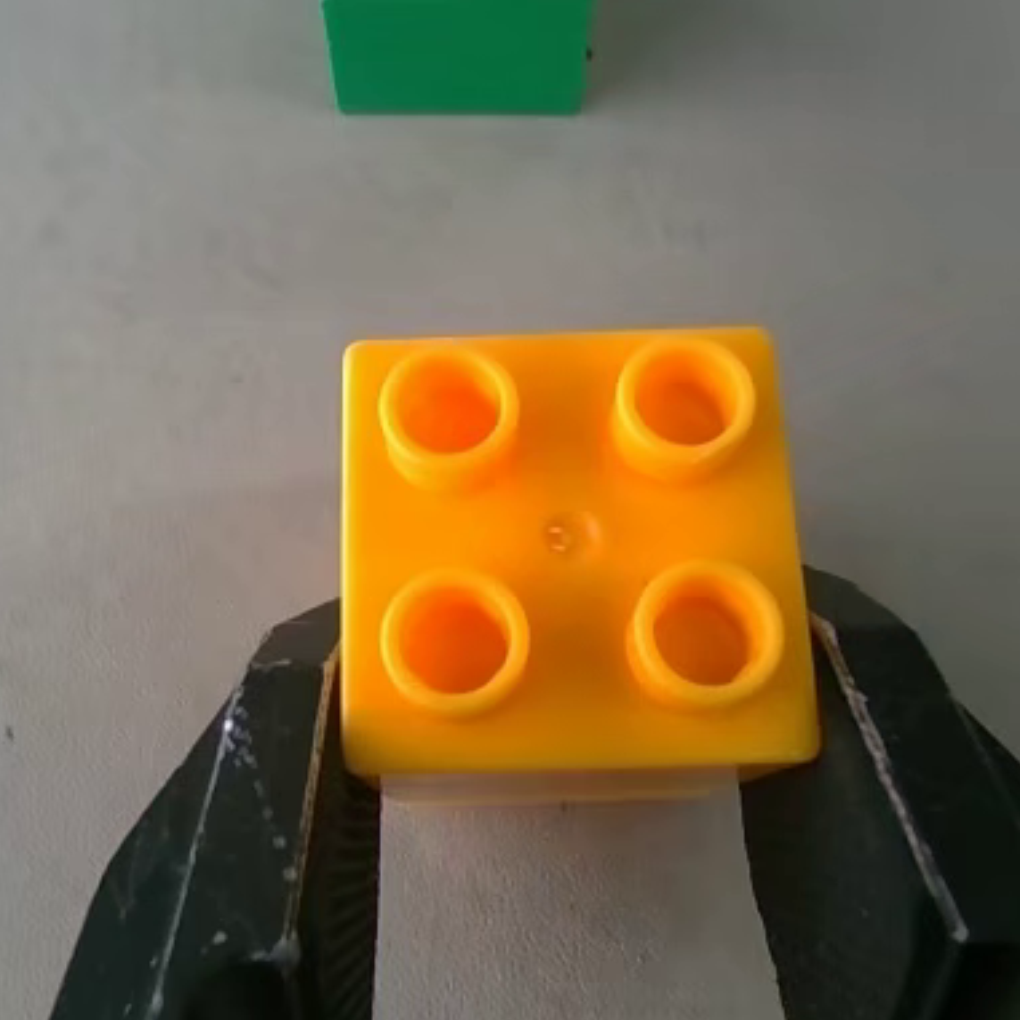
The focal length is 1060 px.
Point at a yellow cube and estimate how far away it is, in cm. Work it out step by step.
Position in the image: (574, 619)
Edges: (565, 337), (582, 797)
Apparent size = sqrt((582 - 565)^2 + (797 - 337)^2) = 460 px
Physical size: about 3.5 cm
Distance from the camera = focal length * physical size / apparent size = 1060 * 3.5 / 460 = 8.1 cm
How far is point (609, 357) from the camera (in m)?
0.08
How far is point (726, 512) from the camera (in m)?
0.08
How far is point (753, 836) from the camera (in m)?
0.10
